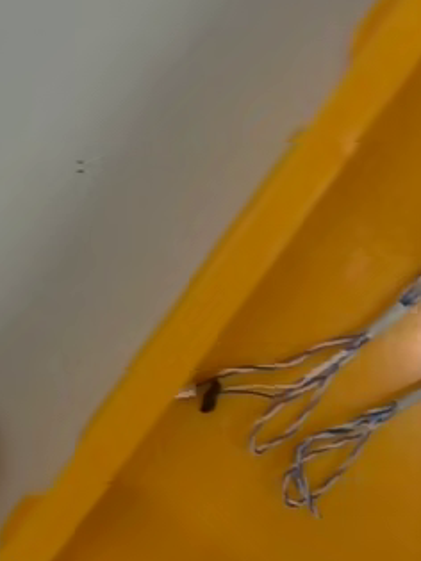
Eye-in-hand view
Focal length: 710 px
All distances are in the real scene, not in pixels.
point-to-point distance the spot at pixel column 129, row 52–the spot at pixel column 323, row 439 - 6.9 inches
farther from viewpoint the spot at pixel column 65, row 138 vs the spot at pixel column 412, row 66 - The spot at pixel column 65, row 138
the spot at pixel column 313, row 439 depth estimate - 12.0 inches
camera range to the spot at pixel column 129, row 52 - 10.9 inches
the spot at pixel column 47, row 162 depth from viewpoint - 10.9 inches
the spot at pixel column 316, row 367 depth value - 11.8 inches
